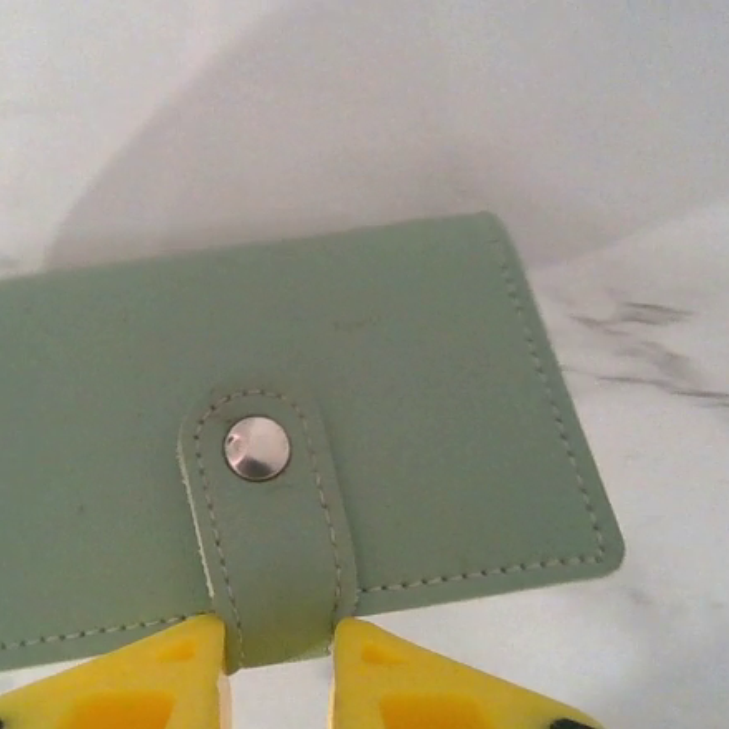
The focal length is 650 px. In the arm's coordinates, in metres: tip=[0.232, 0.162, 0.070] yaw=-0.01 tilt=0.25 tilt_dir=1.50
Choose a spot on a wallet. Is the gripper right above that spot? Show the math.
Wallet: at (275, 415)
Spot straight below the gripper: (278, 654)
Gap right in the image ~ 0.000 m
Gap up in the image ~ 0.032 m
Image right, in the arm's axes = (cos(yaw), sin(yaw)) = (cos(-0.01), sin(-0.01)) = (1.000, -0.010)
Image up, in the arm's axes = (-sin(yaw), cos(yaw)) = (0.010, 1.000)
Move = gap right * image right + gap up * image up = 0.000 * (1.000, -0.010) + 0.032 * (0.010, 1.000) = (0.000, 0.032) m
Goal = tip + move = (0.232, 0.162) + (0.000, 0.032) = (0.232, 0.194) m
Length of the move = sqrt(0.000**2 + 0.032**2) = 0.032 m
Lined up (within 0.02 m)? 0.032 >= 0.02, so no
